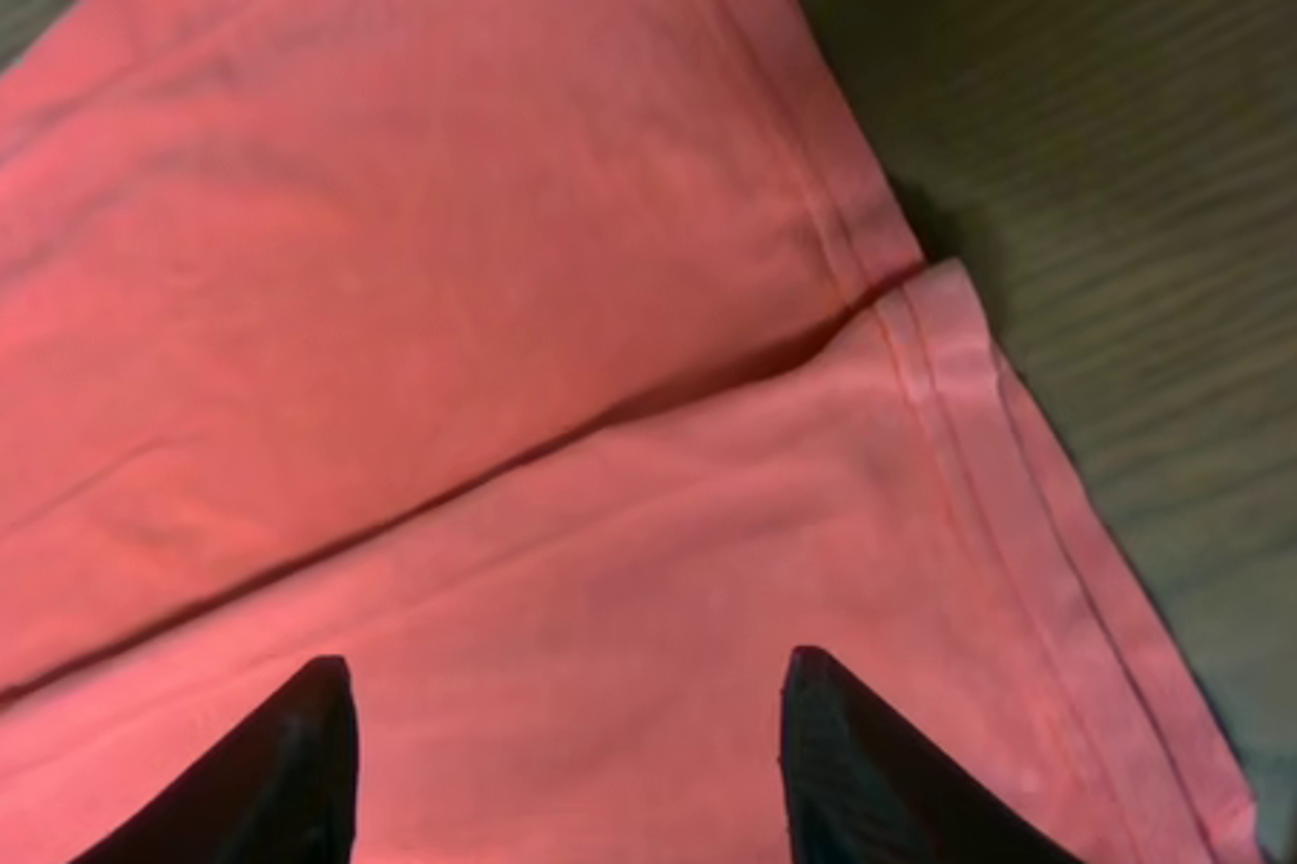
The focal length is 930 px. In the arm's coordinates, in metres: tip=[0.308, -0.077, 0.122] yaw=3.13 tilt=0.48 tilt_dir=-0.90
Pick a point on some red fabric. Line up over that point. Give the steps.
Red fabric: pixel (408, 190)
Spot straight below the gripper: (742, 503)
Error right in the image: about -0.087 m
Error up in the image: about 0.077 m
Image right, in the arm's axes = (cos(yaw), sin(yaw)) = (cos(3.13), sin(3.13)) = (-1.000, 0.012)
Image up, in the arm's axes = (-sin(yaw), cos(yaw)) = (-0.012, -1.000)
Move = error right * image right + error up * image up = -0.087 * (-1.000, 0.012) + 0.077 * (-0.012, -1.000) = (0.086, -0.078) m
Target = tip + move = (0.308, -0.077) + (0.086, -0.078) = (0.394, -0.155) m
Distance to move = sqrt(0.086^2 + (-0.078)^2) = 0.116 m
Lined up already (within 0.02 m)? 0.116 >= 0.02, so no
